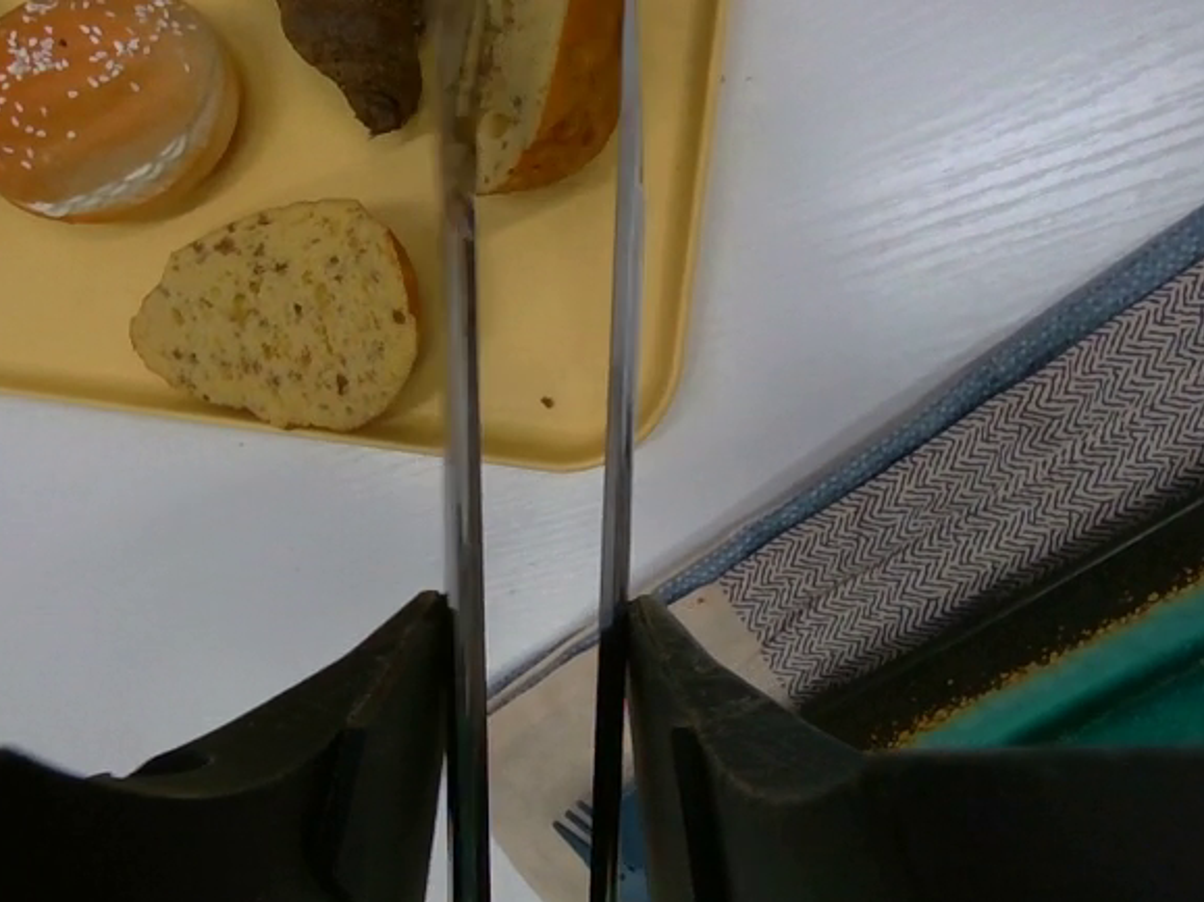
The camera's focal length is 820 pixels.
[request] Is the bread located at column 283, row 316's width under 10 centimetres? Reply YES or NO.
[reply] YES.
[request] Which sits further from the lens, the sesame bun located at column 94, row 109 or the yellow tray? Use a full sentence.
[reply] Comparing the yellow tray with the sesame bun located at column 94, row 109, the object at greater depth is the yellow tray.
[request] What's the camera's distance to the bread located at column 283, row 316 in cm? Use a full sentence.
[reply] By my estimate, the bread located at column 283, row 316 is 22.6 centimetres from the camera.
